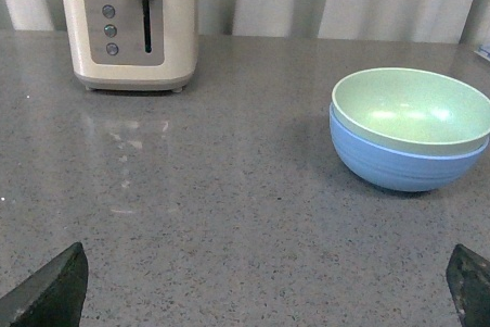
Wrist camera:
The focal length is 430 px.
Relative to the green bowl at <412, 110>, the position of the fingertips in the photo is lower.
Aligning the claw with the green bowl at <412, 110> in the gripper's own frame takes 178 mm to the right and 93 mm down.
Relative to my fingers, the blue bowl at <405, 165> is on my right.
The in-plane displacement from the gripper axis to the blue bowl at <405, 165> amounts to 131 mm to the right and 93 mm down.
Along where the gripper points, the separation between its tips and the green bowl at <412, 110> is 317 mm.
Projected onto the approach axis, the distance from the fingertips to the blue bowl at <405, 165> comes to 208 mm.
